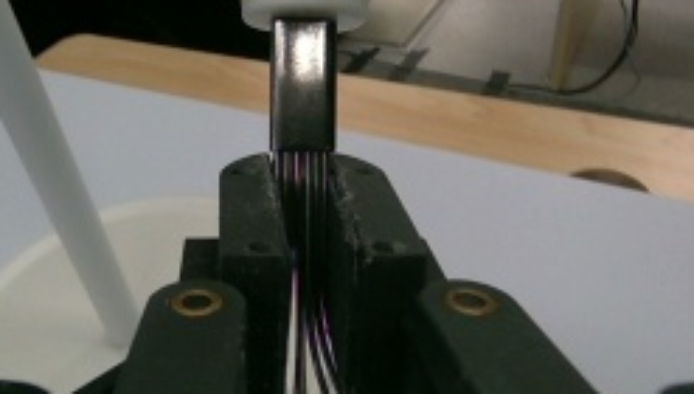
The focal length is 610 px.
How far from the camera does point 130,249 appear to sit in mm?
345

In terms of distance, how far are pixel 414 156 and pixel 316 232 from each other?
12.48 inches

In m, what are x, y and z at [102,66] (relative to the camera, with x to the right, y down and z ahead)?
(-0.242, -0.130, 0.573)

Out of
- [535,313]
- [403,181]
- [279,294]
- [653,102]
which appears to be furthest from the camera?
[653,102]

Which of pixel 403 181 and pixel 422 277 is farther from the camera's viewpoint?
pixel 403 181

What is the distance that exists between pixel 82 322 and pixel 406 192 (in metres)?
0.20

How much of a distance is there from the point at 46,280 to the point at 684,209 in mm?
353

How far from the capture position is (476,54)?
6.286 ft

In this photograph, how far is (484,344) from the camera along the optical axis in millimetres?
69

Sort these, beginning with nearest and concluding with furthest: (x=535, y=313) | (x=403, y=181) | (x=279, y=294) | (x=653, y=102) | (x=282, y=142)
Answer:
(x=279, y=294), (x=282, y=142), (x=535, y=313), (x=403, y=181), (x=653, y=102)

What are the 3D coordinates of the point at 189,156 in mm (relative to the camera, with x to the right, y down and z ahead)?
(-112, -29, 422)

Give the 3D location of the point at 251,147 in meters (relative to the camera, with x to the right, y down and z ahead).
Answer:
(-0.068, -0.035, 0.426)

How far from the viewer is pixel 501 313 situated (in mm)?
74

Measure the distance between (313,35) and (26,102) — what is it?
0.499 feet

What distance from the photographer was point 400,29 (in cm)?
208.8

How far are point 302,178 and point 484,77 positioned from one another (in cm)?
180.0

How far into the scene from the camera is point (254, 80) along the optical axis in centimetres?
51.9

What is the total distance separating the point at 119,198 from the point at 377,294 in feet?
1.16

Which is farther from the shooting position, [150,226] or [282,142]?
[150,226]

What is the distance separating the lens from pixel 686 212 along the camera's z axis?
14.02 inches

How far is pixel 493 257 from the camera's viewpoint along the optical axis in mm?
342

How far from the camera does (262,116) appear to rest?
0.45 meters

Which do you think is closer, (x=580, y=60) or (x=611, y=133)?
(x=611, y=133)
